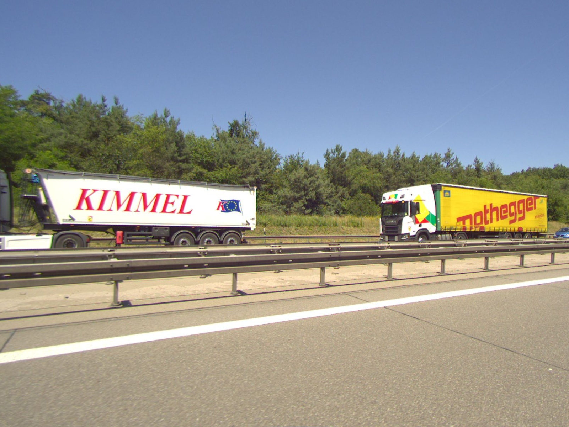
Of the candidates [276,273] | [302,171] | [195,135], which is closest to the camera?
[276,273]

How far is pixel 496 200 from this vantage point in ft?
81.6

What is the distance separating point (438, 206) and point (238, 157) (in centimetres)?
3110

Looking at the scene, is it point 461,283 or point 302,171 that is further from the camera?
point 302,171

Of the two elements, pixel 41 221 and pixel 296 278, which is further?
pixel 41 221

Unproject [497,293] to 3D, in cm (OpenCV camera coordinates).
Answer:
(424, 153, 673)

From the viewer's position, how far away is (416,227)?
21.2 metres

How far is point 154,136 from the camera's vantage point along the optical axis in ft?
109

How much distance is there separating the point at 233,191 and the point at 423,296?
15.0 metres

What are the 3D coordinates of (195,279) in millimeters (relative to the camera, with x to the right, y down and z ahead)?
(-2017, 1435, 8068)

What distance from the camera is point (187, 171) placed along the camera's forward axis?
41702 millimetres

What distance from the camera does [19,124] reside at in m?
31.0

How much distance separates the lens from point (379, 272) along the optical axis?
9.23m

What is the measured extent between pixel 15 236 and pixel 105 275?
44.3 feet

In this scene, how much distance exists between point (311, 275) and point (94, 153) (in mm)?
33018

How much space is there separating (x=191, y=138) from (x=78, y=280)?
41307mm

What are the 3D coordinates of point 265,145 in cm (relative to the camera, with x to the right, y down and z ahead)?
(-294, -1057, 5664)

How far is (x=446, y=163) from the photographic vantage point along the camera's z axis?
7376 cm

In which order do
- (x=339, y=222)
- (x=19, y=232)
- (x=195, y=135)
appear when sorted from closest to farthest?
(x=19, y=232), (x=339, y=222), (x=195, y=135)

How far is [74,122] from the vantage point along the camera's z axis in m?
39.7

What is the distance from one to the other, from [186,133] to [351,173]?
2848 centimetres

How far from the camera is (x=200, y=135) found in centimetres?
4961

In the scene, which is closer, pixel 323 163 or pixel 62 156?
pixel 62 156
